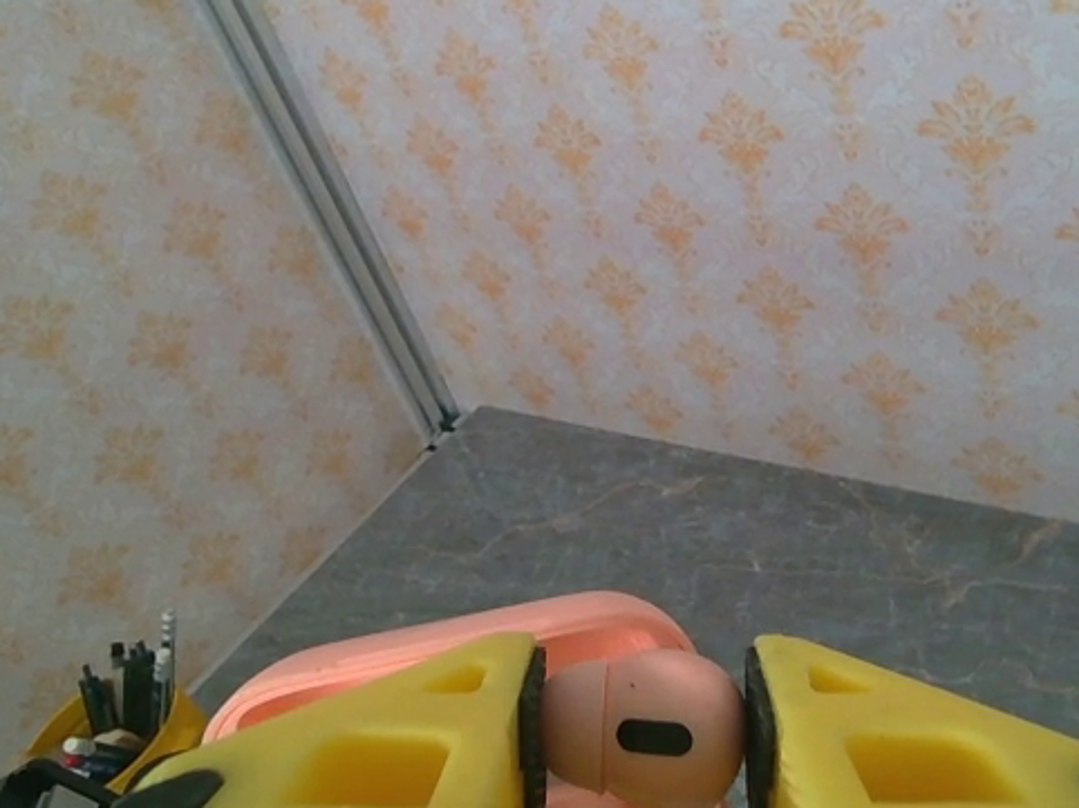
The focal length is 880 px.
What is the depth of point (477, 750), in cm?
6.6
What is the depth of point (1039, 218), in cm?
47.8
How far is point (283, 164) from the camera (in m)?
0.777
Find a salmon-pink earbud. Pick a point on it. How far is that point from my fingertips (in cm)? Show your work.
Where the fingertips would meet: at (652, 677), depth ≈ 9.3 cm
Salmon-pink earbud: at (636, 726), depth ≈ 8.7 cm
Ahead = object depth - fingertip depth = 8.7 - 9.3 = -0.6 cm
Right of the fingertips ≈ -0.2 cm
Down from the fingertips ≈ 0.3 cm
Distance = √(ahead² + right² + down²) = √((-0.6)² + (-0.2)² + 0.3²) = 0.7 cm
